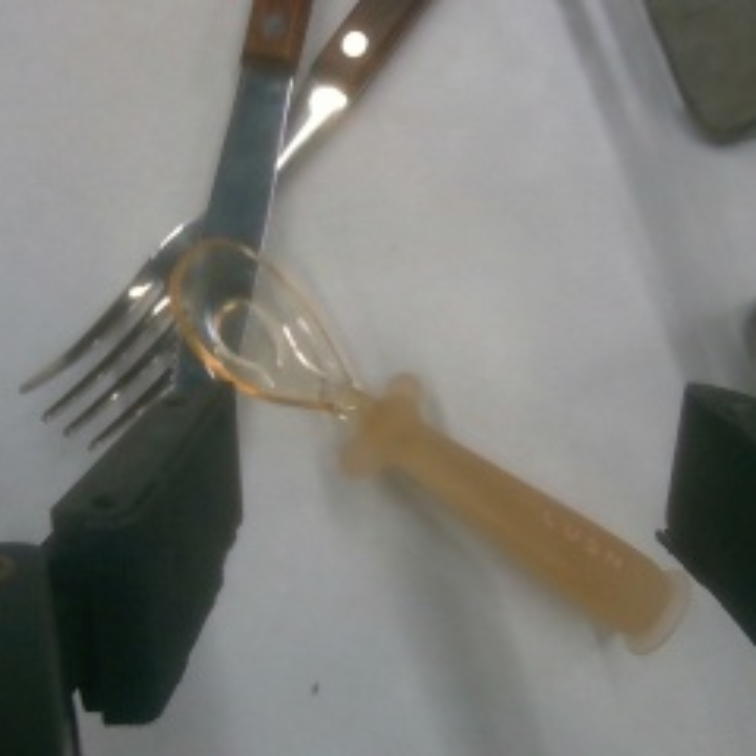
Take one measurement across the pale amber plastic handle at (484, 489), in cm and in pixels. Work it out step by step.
Actual span ~ 9.2 cm
Edges: (356, 410), (683, 613)
Apparent span = sqrt((683 - 356)**2 + (613 - 410)**2) = 385 px
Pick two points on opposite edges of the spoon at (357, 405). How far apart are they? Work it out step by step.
Actual span ~ 14.4 cm
Edges: (174, 267), (664, 638)
Apparent span = sqrt((664 - 174)**2 + (638 - 267)**2) = 615 px
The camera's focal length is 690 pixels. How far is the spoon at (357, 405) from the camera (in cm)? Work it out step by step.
Distance from the camera = focal length * actual span / apparent span = 690 * 14.4 / 615 = 16.2 cm
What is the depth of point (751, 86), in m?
0.169
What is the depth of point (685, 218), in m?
0.185
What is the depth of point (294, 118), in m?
0.173
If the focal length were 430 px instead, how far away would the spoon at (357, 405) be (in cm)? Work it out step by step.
Distance from the camera = focal length * actual span / apparent span = 430 * 14.4 / 615 = 10.1 cm
